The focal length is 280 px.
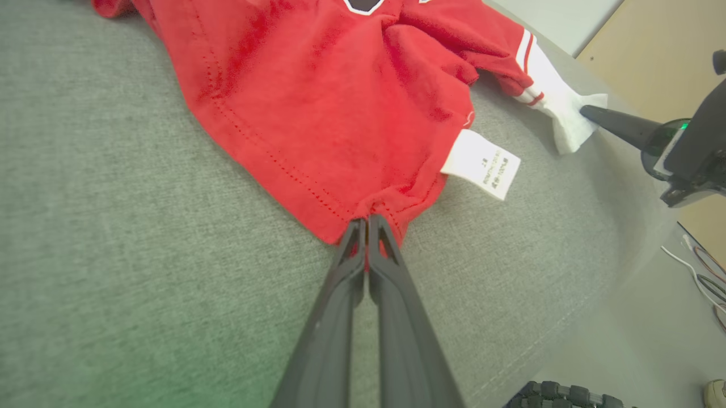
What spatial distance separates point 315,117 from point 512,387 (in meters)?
0.16

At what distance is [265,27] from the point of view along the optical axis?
141 millimetres

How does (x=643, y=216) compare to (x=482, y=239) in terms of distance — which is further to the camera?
(x=643, y=216)

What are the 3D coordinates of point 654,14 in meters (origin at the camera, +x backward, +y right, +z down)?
(-0.854, 1.007, -0.704)

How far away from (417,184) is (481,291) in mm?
61

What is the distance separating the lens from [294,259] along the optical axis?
101 millimetres

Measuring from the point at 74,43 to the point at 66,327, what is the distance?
0.395 ft

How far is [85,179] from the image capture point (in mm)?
87

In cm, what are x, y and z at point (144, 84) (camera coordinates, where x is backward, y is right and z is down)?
(-11.0, -9.3, -5.6)

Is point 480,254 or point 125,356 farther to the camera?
point 480,254

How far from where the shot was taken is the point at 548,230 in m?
0.17

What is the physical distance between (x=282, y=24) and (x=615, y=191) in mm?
291

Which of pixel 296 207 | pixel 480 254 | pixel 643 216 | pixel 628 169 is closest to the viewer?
pixel 296 207

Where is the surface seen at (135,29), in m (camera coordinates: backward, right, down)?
(-0.123, -0.110, -0.091)

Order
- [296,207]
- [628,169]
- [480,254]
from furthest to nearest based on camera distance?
1. [628,169]
2. [480,254]
3. [296,207]

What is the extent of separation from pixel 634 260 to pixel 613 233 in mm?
26

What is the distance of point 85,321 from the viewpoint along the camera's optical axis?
0.07 metres

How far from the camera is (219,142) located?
0.11 meters

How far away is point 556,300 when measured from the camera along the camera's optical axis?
0.488 ft

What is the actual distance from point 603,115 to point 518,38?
0.338 ft

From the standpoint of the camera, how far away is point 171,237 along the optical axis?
8.9 centimetres

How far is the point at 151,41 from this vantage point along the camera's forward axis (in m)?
0.12

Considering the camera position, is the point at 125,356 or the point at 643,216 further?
the point at 643,216
